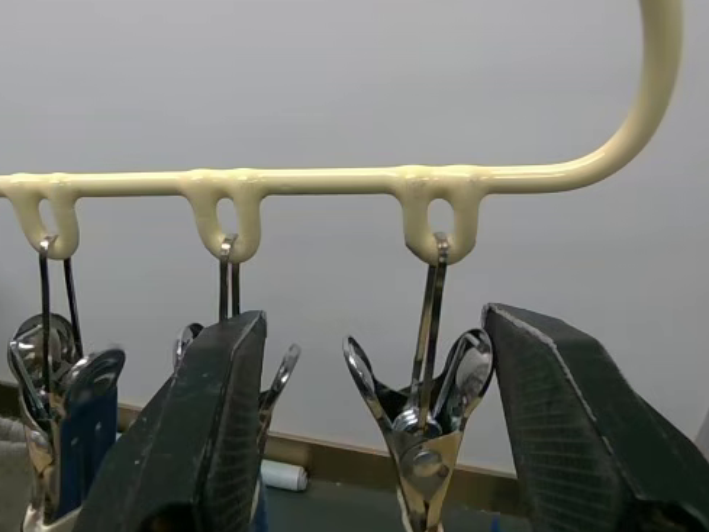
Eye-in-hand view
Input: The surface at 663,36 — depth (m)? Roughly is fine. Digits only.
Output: 0.09
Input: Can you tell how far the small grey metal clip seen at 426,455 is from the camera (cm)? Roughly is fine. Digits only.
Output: 11
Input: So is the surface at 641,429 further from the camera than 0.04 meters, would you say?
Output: Yep.
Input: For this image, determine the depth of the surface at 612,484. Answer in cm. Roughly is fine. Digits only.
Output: 6
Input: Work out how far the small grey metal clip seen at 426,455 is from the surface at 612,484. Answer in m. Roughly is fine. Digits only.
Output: 0.05
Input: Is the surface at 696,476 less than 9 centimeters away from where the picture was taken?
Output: Yep.
